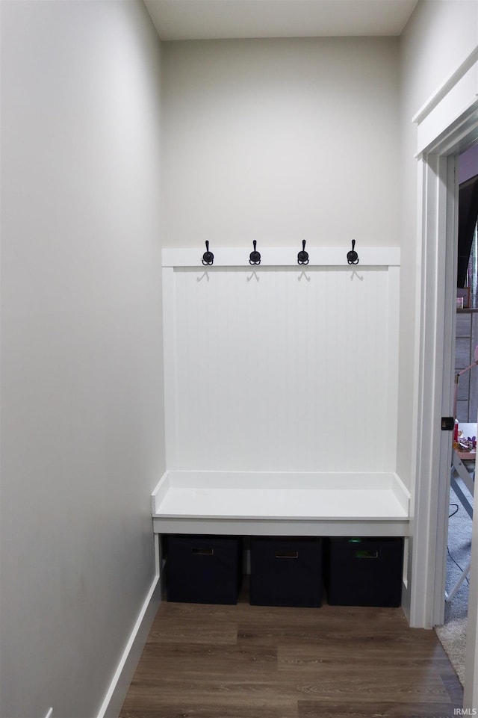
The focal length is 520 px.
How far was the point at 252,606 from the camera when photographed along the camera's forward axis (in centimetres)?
248

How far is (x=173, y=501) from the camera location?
2557 millimetres

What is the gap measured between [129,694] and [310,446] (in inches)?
52.7

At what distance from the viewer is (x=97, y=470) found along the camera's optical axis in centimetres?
165

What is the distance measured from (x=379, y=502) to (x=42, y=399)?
71.0 inches

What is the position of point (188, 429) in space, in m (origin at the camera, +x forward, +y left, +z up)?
(2.72, 0.26, -0.36)

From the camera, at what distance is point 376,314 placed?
8.58ft

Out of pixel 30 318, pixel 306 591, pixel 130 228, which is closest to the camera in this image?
pixel 30 318

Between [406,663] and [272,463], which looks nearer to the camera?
[406,663]

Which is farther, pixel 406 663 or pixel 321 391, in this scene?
pixel 321 391

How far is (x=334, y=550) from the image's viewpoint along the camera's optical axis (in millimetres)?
2447

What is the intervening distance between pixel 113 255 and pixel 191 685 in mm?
1610

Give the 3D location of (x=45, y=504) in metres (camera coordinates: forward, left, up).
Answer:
(1.27, 0.47, -0.35)

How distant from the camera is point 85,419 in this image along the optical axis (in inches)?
60.9

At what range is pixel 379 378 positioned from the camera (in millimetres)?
2635

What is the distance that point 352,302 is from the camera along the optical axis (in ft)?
8.59

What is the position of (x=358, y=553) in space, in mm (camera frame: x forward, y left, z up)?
(2451, -557, -908)

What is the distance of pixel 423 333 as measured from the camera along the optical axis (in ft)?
7.08

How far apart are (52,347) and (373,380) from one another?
1758mm

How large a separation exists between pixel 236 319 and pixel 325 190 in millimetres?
767

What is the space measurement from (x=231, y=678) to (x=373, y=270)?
74.4 inches

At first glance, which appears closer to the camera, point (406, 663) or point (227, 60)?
point (406, 663)

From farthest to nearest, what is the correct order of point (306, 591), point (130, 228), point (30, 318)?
point (306, 591) > point (130, 228) > point (30, 318)
